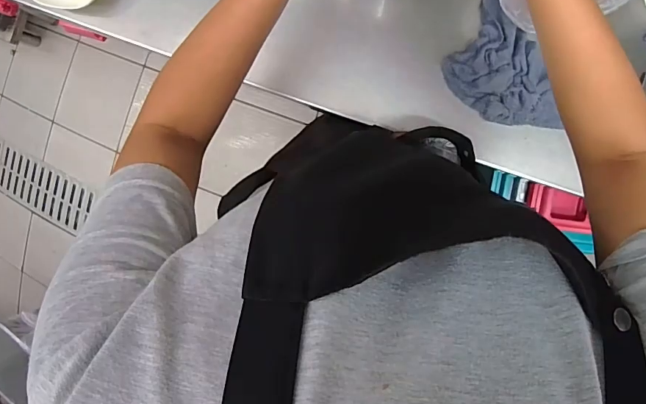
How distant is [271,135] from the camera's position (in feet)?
4.64

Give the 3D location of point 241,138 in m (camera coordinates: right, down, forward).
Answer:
(-0.257, -0.195, 1.401)

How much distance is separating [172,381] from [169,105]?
239 millimetres

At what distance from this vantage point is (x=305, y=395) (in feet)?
0.58

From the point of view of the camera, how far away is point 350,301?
0.22 meters

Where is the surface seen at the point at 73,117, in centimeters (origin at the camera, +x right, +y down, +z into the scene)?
(-88.1, -24.8, 139.4)

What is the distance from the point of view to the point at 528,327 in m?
0.21

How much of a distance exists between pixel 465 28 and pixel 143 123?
0.50 metres

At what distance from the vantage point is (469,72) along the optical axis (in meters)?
0.57

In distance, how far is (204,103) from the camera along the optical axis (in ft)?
1.19

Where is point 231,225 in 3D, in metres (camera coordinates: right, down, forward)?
(-0.052, 0.014, 0.259)

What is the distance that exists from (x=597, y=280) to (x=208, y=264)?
0.23 m

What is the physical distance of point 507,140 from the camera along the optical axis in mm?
597

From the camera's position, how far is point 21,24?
47.11 inches

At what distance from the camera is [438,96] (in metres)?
0.63

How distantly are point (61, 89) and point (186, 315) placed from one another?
152.6 centimetres
